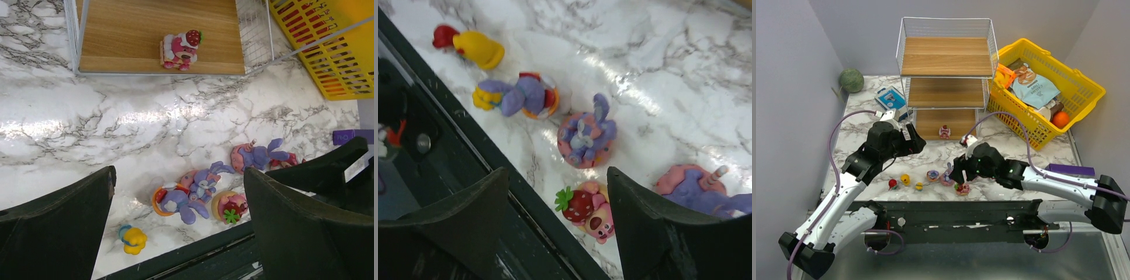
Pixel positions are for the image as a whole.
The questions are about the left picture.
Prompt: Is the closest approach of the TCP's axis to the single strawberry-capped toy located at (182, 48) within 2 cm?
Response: No

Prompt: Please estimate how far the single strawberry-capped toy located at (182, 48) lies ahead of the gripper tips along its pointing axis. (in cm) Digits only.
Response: 22.2

